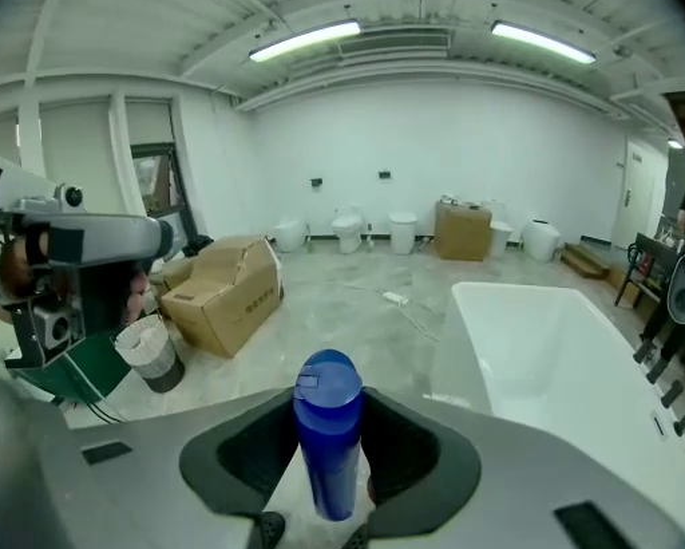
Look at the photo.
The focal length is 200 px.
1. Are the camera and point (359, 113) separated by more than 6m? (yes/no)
No.
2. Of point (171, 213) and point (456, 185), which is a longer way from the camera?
point (456, 185)
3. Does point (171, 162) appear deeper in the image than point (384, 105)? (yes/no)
No.
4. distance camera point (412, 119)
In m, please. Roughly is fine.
2.5
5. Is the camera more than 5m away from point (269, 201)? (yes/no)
No.
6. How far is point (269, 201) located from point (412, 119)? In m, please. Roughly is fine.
2.7
